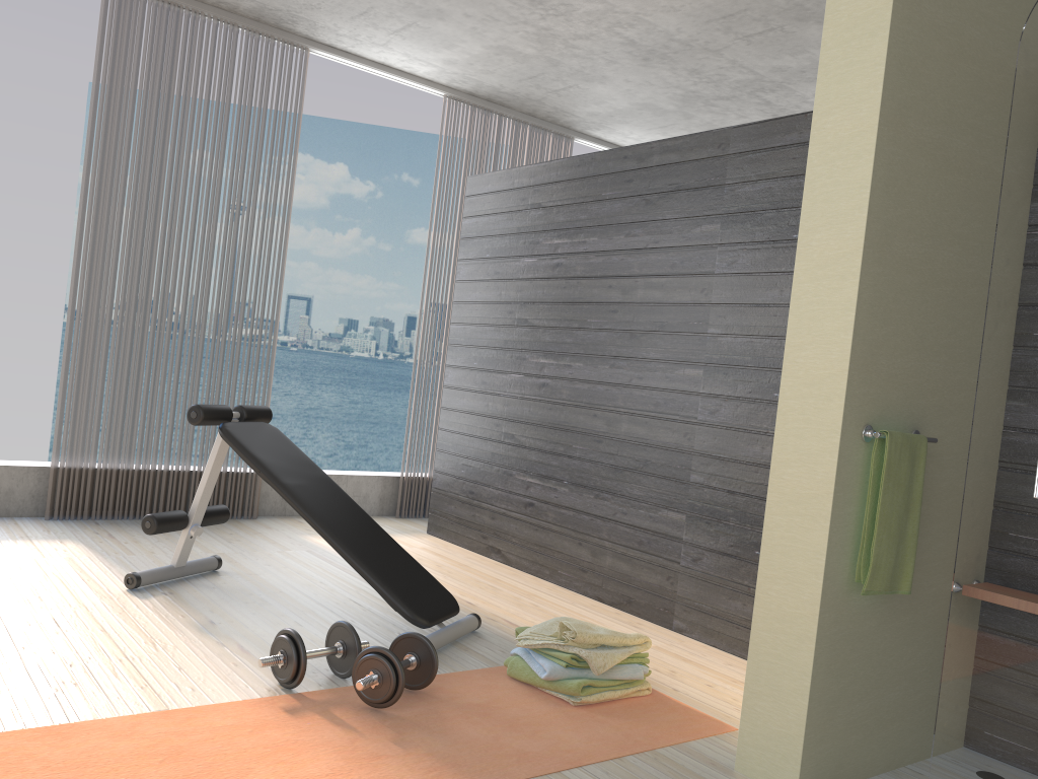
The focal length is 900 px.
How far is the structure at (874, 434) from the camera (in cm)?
240.1
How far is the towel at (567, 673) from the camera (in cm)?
301.7
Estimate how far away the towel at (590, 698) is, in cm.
299.8
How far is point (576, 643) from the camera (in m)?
2.995
